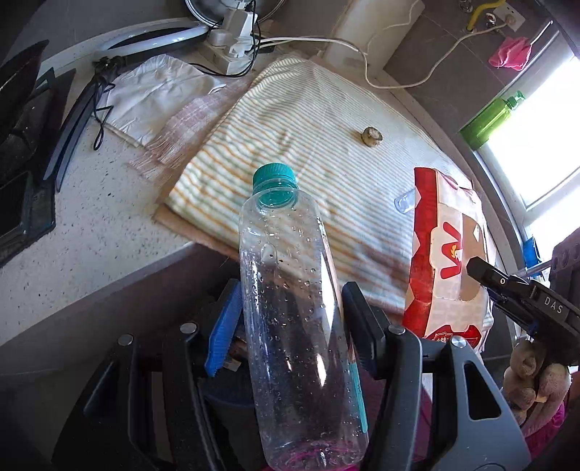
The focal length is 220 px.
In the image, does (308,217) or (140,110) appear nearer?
(308,217)

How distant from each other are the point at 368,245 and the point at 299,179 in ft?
0.349

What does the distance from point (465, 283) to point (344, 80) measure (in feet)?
1.559

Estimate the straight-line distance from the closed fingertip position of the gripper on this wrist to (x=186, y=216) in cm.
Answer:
11.8

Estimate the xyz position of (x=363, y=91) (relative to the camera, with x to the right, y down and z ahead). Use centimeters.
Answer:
(17.1, -32.4, 43.3)

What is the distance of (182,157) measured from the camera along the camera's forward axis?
0.210 meters

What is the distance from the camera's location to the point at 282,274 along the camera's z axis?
0.323 feet

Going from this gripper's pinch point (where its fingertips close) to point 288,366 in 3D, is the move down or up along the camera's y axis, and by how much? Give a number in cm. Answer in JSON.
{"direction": "down", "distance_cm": 1.9}

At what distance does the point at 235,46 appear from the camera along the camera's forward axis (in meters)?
0.280

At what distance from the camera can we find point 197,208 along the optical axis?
191mm

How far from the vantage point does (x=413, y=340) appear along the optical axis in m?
0.062

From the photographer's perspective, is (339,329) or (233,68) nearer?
(339,329)

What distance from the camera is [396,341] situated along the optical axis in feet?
0.208

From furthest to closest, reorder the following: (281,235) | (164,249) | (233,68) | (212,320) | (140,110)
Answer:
(233,68), (140,110), (164,249), (281,235), (212,320)

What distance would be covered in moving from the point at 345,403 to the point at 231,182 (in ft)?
0.676

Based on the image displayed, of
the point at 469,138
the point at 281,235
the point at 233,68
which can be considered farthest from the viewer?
the point at 469,138

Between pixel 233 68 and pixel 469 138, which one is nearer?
pixel 233 68

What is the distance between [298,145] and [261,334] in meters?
0.238

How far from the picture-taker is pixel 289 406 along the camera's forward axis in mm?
63

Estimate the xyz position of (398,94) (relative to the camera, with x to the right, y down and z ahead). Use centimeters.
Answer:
(35.2, -44.1, 57.1)

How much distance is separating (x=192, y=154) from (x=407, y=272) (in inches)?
11.10

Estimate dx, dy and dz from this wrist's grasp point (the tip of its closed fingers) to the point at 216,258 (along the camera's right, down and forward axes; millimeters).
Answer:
(-76, -5, 87)

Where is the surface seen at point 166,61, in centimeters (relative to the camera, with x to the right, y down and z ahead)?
(-21.7, -29.3, 26.1)

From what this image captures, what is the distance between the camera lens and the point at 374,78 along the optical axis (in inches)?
23.47

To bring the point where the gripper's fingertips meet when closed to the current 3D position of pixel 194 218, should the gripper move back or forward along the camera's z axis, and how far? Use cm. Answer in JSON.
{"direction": "forward", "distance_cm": 5.7}

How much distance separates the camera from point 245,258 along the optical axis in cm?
10.9

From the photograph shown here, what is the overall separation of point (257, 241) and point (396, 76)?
765 mm
